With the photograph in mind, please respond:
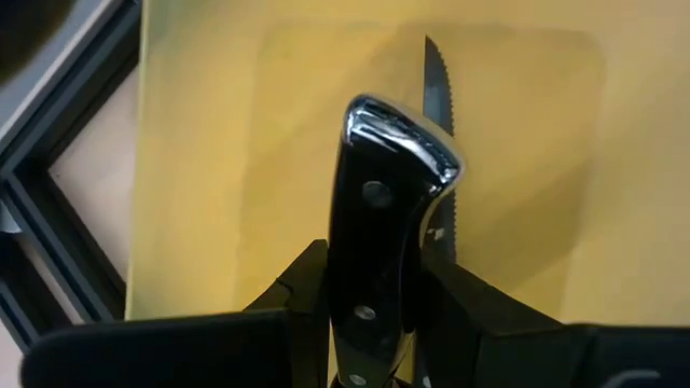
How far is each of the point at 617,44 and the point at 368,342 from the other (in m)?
0.164

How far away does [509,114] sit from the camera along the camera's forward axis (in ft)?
0.525

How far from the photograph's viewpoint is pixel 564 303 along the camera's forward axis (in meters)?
0.160

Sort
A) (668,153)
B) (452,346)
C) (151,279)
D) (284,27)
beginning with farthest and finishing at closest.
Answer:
(151,279) → (284,27) → (668,153) → (452,346)

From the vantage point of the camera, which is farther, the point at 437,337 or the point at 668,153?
the point at 668,153

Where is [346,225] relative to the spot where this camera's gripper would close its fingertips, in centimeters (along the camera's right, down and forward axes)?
(-1.0, -1.3, -3.7)

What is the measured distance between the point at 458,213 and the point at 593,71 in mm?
85

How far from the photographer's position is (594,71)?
0.151 m

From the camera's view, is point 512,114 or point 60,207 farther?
point 60,207

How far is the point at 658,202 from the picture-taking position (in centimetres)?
14.9

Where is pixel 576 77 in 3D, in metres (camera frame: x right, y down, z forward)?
(0.101, -0.053, 0.152)

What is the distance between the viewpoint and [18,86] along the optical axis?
20.9 centimetres

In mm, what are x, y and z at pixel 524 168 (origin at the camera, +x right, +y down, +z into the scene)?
(82, -13, 160)

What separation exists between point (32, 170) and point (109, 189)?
0.185 ft

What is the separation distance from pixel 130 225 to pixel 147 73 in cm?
9.1

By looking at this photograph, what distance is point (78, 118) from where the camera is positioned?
0.211 m

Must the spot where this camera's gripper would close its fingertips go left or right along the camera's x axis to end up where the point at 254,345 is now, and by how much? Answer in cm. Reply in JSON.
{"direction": "left", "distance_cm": 2.0}

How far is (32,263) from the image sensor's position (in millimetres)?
225

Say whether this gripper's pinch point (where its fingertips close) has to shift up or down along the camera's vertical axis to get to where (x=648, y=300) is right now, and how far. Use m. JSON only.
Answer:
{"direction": "down", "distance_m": 0.026}

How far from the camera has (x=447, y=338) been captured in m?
0.069

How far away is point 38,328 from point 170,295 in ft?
0.306

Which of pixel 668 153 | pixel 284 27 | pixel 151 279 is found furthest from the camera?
pixel 151 279

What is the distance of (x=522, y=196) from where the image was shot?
0.161 meters

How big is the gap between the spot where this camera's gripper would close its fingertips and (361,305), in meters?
0.031

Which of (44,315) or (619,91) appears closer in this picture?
(619,91)

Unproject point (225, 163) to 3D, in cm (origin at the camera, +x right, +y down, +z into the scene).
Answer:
(-6.7, -1.9, 19.3)

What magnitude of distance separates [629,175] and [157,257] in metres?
0.247
